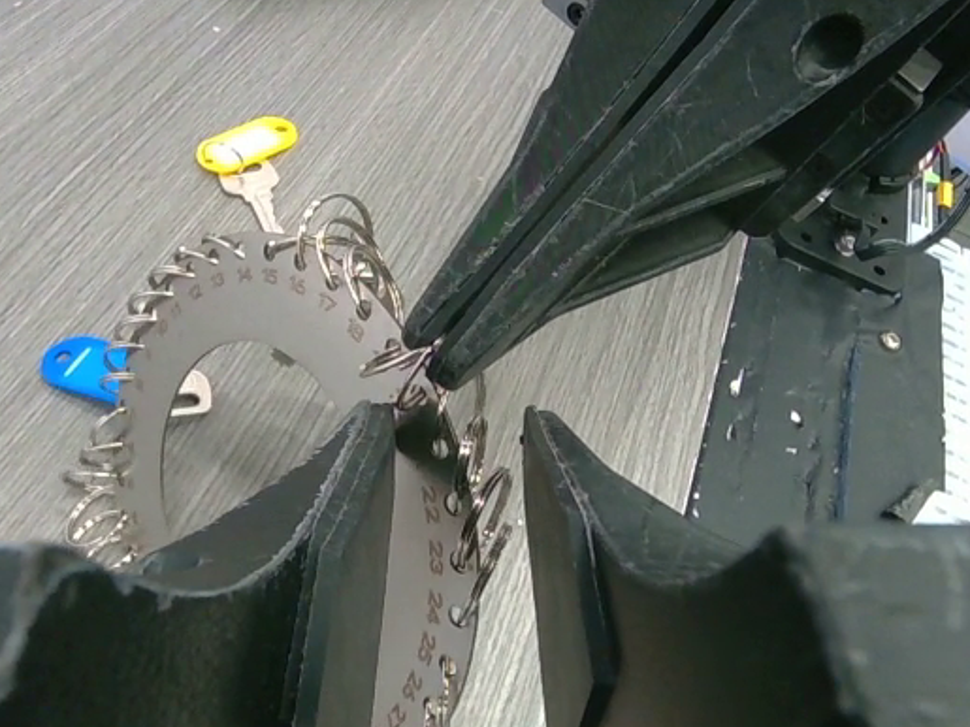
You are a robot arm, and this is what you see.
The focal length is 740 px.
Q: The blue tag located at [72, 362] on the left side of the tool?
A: yes
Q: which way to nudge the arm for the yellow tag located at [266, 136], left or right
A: Should be left.
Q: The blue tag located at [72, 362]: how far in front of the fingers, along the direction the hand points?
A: Estimated 7.4cm.
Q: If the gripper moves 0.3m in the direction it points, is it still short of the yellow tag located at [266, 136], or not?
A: no
